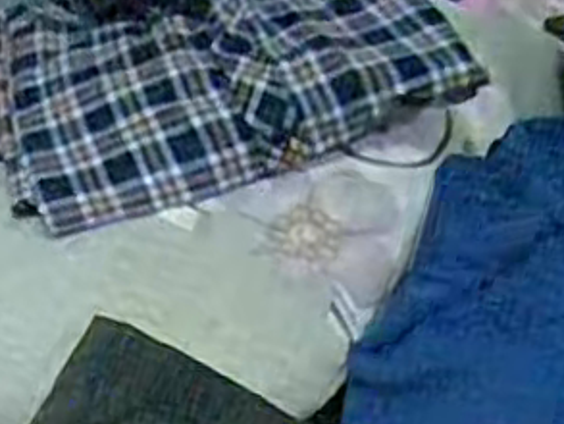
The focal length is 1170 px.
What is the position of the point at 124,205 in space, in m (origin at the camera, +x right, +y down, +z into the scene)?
(-0.092, -0.004, 0.673)

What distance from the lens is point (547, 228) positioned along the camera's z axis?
70.9 cm

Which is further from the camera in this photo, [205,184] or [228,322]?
[205,184]

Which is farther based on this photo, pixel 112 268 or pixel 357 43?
pixel 357 43

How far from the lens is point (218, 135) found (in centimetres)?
69.0

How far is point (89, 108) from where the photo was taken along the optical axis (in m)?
0.71

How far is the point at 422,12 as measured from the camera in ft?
2.44

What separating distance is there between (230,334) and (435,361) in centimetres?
11.5

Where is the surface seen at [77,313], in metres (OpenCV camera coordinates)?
(-0.111, 0.055, 0.626)

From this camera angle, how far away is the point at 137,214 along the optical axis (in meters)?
0.67

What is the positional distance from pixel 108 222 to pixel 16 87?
5.23 inches

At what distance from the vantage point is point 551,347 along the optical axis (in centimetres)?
63.7

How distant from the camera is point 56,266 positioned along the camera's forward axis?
0.65 metres

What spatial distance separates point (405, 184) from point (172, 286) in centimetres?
17.0

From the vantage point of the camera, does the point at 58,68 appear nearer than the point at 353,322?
No

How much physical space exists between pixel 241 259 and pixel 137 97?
0.407 feet

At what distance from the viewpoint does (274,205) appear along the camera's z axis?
0.69 metres

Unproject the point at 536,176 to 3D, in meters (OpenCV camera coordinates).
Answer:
(0.151, -0.021, 0.715)

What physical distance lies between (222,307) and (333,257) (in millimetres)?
92

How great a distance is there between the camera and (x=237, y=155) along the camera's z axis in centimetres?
69.1

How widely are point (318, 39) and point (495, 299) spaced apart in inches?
7.66
